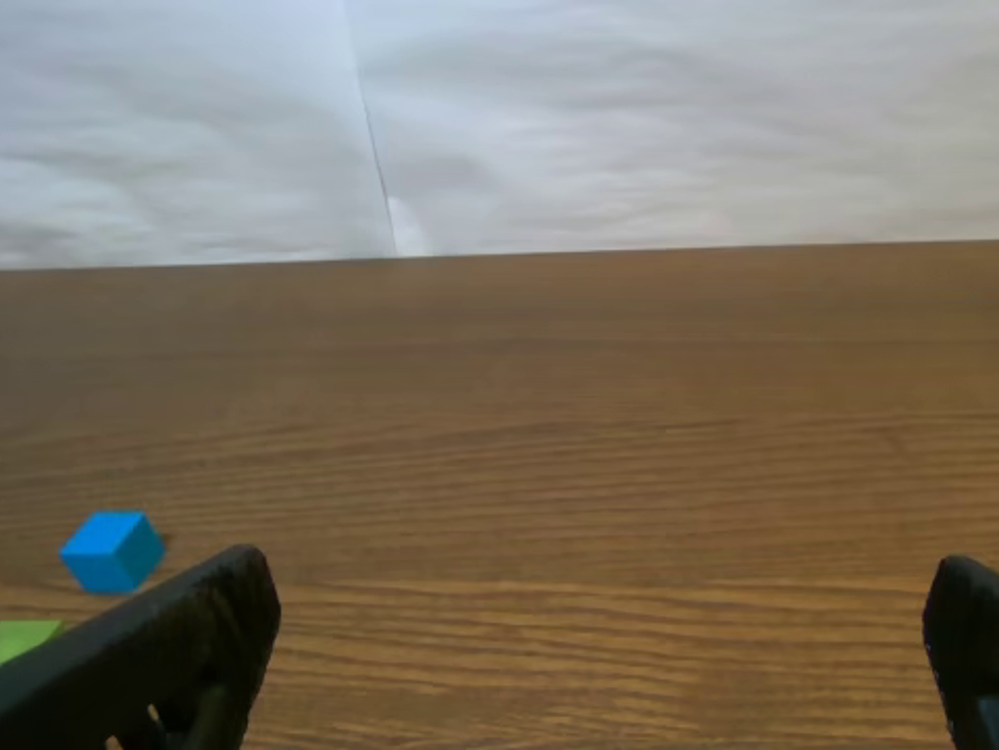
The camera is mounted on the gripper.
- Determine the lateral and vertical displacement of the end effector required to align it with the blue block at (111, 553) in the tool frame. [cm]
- The gripper should go 22.5 cm left and 14.2 cm down.
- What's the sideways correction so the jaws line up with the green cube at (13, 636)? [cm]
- My estimate is 23.4 cm left.
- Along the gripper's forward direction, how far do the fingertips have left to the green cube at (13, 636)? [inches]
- 4.4 in more.
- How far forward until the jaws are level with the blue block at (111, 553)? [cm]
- Approximately 15.8 cm.
